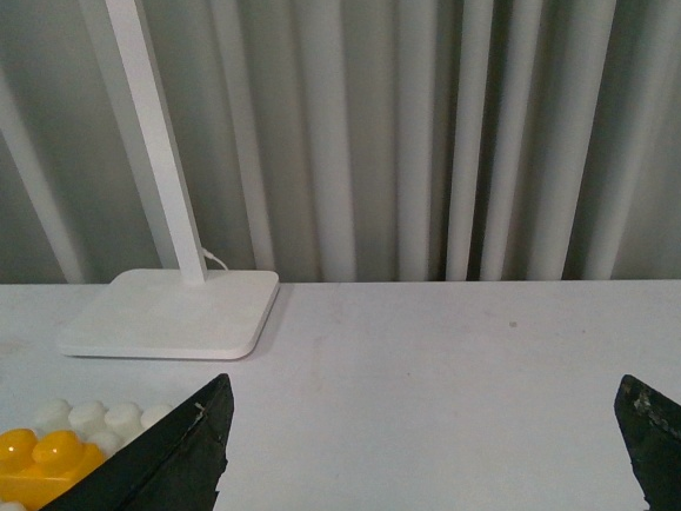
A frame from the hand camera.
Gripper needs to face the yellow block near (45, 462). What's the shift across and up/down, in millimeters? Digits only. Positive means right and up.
(-221, -180)

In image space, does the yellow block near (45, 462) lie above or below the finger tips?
below

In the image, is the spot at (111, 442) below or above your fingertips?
below

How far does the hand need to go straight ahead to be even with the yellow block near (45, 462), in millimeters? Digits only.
123

